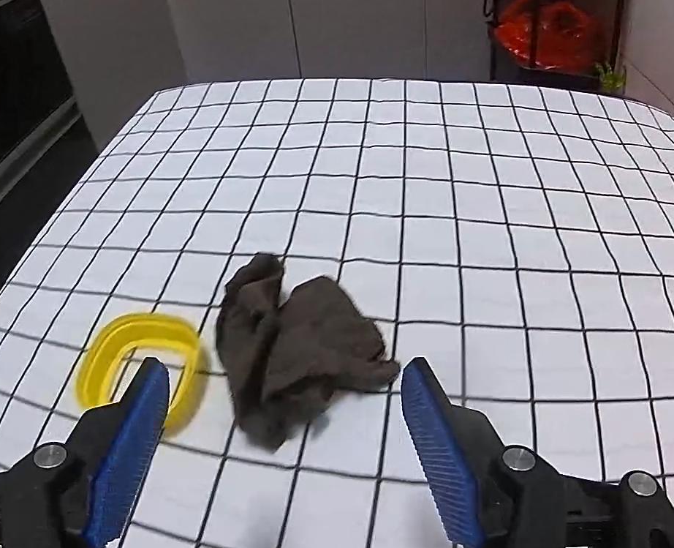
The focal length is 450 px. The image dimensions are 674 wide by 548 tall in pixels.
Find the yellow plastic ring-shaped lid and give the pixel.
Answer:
(137,366)

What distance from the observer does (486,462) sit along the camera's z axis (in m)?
0.078

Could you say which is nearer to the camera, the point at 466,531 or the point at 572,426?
the point at 466,531

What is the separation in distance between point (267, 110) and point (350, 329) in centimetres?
31.6

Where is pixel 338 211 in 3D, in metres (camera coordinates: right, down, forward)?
(0.002, -0.046, 0.334)

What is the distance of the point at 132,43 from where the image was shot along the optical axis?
92.0cm

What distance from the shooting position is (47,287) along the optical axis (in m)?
0.299

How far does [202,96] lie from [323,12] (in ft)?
2.430

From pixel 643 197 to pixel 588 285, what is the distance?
0.140 metres

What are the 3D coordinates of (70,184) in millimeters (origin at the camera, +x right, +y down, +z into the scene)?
(-532, -180, 777)

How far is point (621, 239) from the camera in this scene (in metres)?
0.295

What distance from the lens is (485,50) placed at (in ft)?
3.476

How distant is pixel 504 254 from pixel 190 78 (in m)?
1.236

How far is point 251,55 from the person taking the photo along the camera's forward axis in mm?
1162

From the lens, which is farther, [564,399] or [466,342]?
[466,342]

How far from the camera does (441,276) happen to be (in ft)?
0.930

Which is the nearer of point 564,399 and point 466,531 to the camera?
point 466,531

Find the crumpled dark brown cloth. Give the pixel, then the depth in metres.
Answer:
[297, 358], 0.206 metres

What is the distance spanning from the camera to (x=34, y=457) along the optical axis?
0.213 ft
